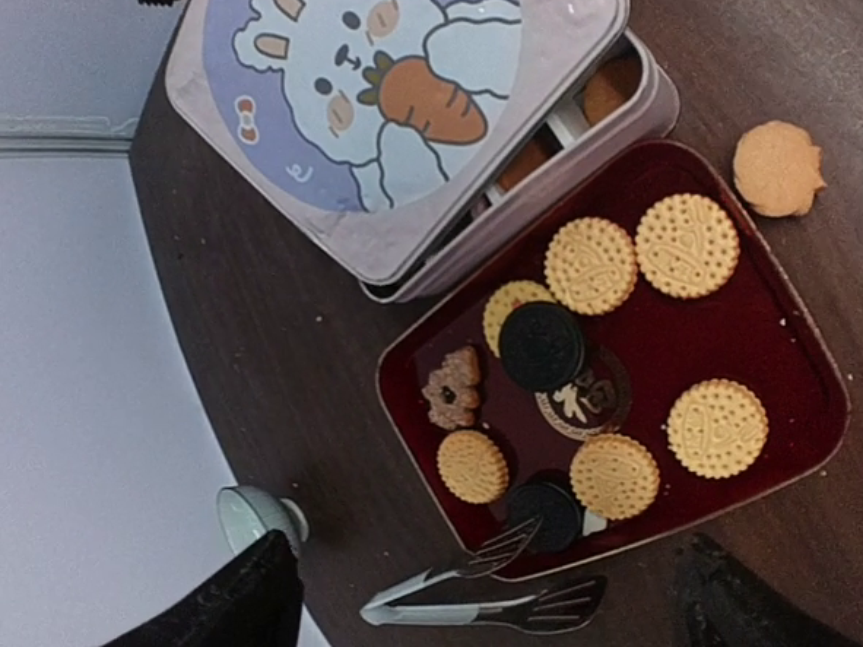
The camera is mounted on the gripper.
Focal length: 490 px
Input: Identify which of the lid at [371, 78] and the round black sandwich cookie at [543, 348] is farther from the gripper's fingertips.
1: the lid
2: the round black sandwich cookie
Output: 1: the lid
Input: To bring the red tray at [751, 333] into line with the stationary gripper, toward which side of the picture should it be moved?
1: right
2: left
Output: 2: left
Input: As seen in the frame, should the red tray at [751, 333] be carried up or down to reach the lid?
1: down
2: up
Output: 2: up
